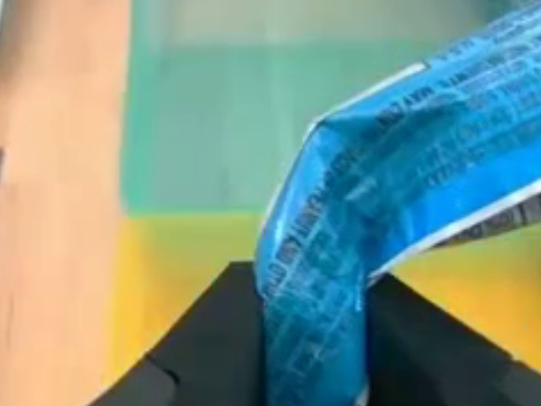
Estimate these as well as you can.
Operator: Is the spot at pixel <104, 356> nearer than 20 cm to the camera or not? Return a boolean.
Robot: false
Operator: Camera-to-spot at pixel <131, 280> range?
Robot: about 38.2 cm
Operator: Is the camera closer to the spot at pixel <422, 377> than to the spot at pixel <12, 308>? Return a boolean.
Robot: true
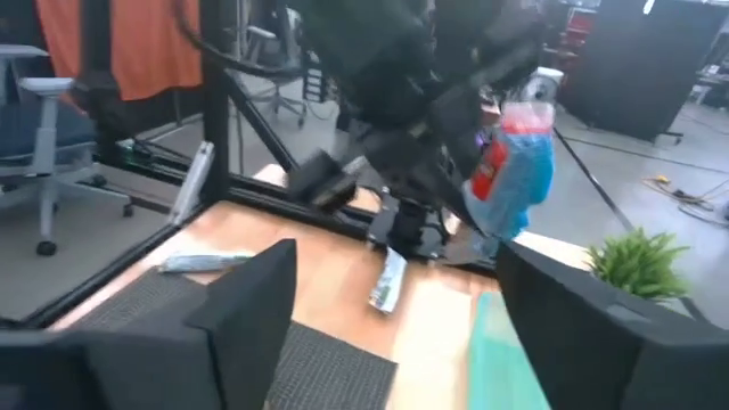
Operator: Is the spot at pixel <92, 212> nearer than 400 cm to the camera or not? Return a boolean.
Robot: true
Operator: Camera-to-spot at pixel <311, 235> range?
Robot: about 63.0 cm
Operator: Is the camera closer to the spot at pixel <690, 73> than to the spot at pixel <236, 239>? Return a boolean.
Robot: false
